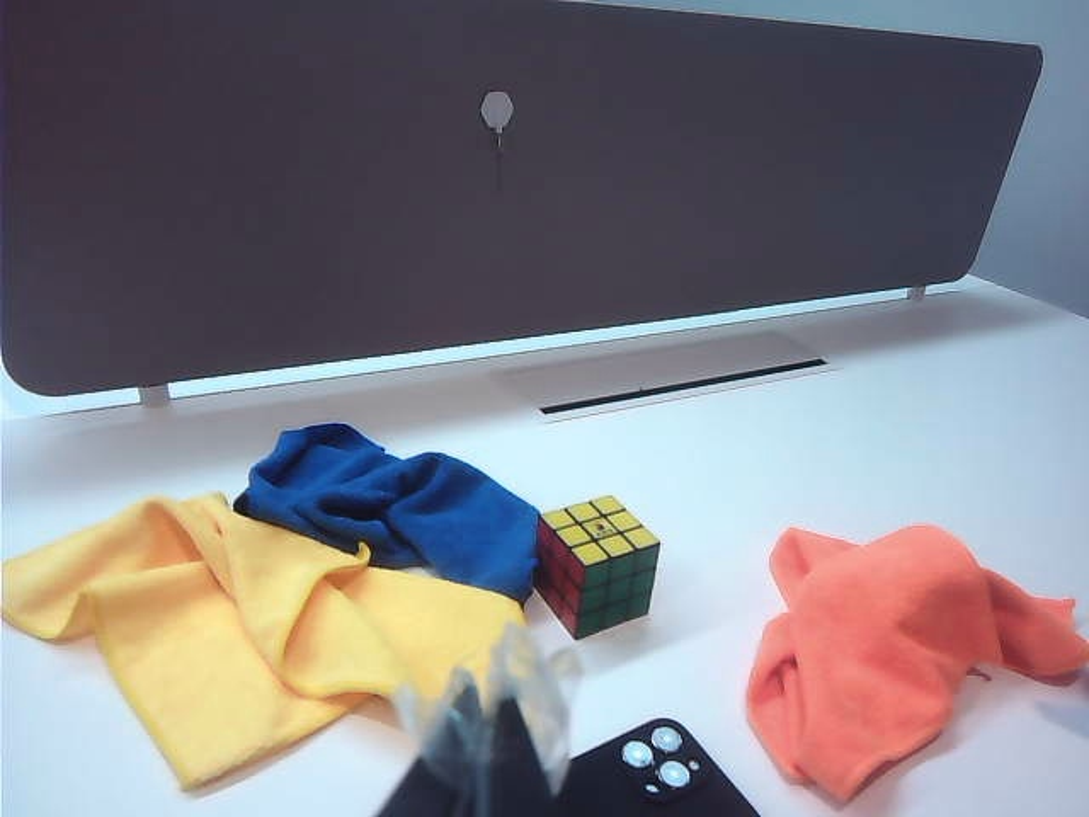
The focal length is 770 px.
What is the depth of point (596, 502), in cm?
50.8
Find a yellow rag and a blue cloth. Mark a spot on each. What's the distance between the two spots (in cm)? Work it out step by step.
Yellow rag: at (222, 620), depth ≈ 45.7 cm
Blue cloth: at (383, 497), depth ≈ 53.3 cm
Difference in the image plane ≈ 10.0 cm
Depth difference = 53.3 − 45.7 = 7.6 cm
Distance = √(difference in the image plane² + depth difference²) = √(10.0² + 7.6²) = 12.6 cm
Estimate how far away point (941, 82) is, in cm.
94.3
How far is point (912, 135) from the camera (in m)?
0.965
